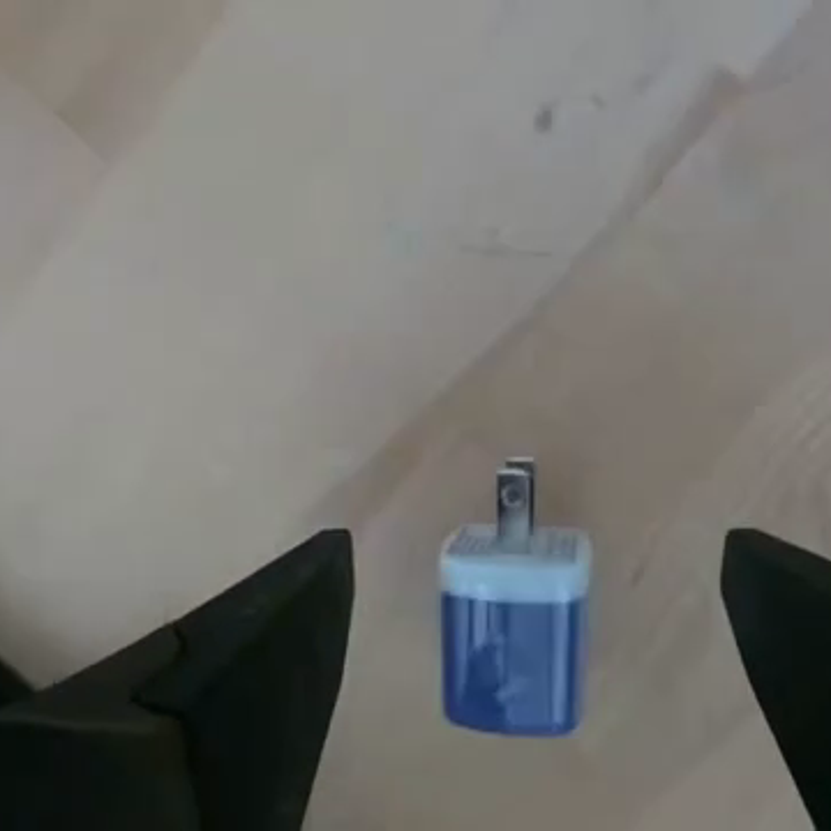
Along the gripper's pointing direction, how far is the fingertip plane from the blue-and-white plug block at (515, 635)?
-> 17 mm.
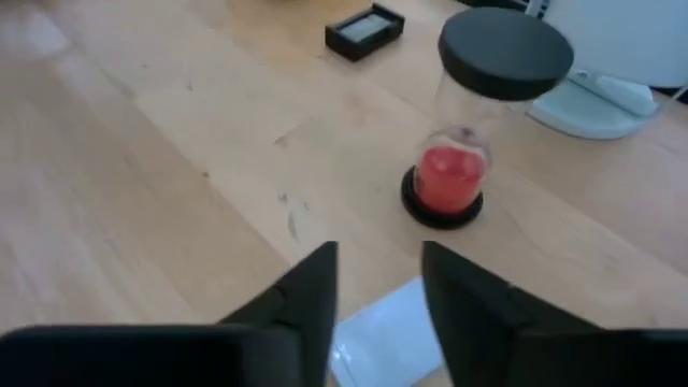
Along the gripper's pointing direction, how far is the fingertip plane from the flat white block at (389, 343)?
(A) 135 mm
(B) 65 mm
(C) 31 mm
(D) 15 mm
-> (D)
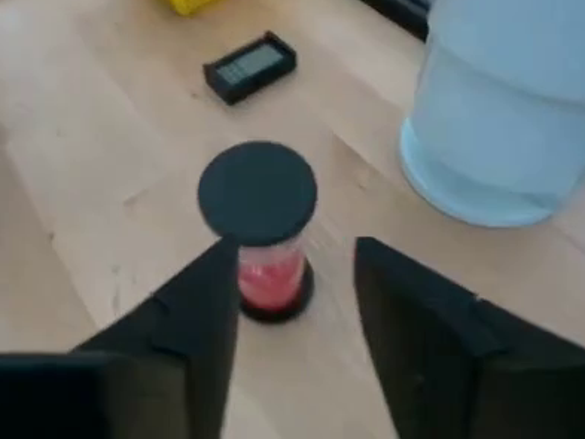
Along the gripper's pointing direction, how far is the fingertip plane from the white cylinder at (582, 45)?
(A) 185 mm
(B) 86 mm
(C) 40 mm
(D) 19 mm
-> (B)
